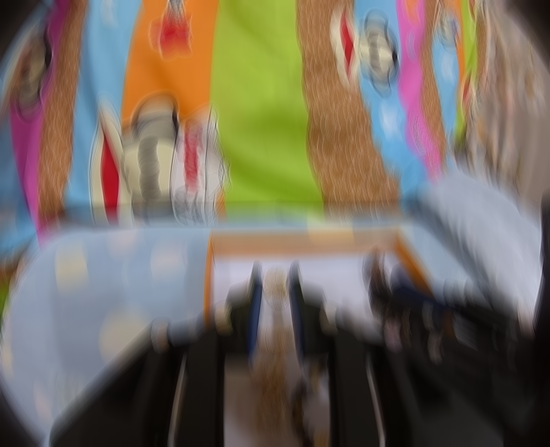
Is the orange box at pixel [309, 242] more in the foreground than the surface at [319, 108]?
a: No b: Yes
b
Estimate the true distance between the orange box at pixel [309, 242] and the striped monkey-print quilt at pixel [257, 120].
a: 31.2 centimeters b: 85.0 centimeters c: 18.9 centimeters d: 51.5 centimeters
c
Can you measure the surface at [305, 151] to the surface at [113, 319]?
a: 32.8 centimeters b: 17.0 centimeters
a
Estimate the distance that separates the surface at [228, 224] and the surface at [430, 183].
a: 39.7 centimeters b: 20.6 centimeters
a
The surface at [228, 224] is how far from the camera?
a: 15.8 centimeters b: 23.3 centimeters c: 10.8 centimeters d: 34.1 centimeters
b
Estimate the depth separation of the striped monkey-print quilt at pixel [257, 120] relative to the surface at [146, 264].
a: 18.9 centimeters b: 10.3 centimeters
b
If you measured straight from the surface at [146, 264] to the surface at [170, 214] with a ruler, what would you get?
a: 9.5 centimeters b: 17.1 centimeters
a
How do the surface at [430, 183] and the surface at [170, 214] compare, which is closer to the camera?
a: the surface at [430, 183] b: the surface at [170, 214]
b
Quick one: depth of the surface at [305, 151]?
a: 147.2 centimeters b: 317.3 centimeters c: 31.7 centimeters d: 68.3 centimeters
c
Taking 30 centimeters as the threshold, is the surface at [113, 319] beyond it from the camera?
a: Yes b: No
b
